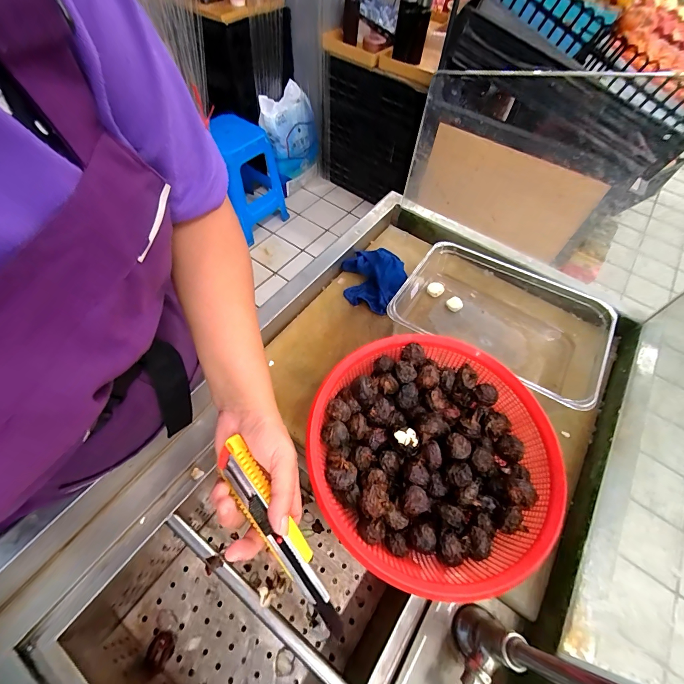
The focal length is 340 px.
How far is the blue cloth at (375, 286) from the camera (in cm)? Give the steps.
Edges: (380, 247), (380, 315)
True size parallel to the image plane ~ 12.7 cm
Size in pixels = 315 - 247 = 68 px
Depth = focal length * true size / size in pixels = 340 * 12.7 / 68 = 63.5 cm
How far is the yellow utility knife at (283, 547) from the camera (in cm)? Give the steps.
Edges: (222, 446), (340, 638)
True size parallel to the image plane ~ 18.9 cm
Size in pixels = sqrt((340 - 222)**2 + (638 - 446)**2) = 225 px
Depth = focal length * true size / size in pixels = 340 * 18.9 / 225 = 28.6 cm
